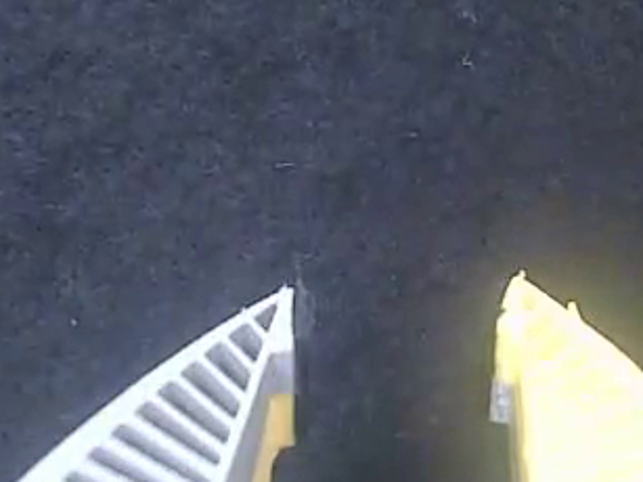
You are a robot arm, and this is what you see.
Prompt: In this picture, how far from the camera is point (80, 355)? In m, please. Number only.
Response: 0.151

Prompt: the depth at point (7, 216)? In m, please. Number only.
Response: 0.154

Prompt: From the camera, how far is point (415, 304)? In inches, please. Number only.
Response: 6.4

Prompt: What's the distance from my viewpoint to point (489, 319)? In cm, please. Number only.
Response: 16.4

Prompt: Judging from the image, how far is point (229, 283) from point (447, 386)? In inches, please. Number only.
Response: 1.6

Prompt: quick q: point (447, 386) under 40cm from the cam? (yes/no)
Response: Yes.

